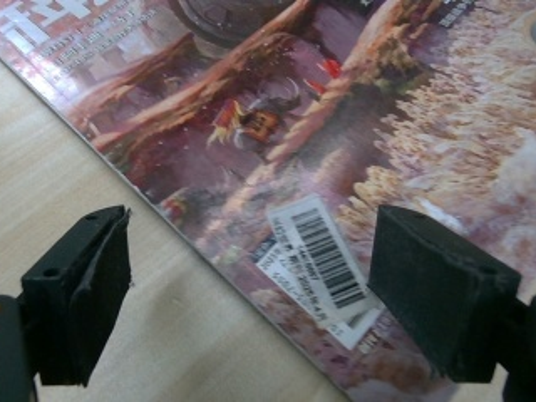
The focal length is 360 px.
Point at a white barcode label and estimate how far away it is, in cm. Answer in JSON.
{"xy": [322, 265], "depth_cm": 11.6}
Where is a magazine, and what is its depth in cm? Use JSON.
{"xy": [280, 113], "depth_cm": 14.1}
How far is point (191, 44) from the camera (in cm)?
16.3
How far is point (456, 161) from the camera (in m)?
0.124
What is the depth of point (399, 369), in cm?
10.0
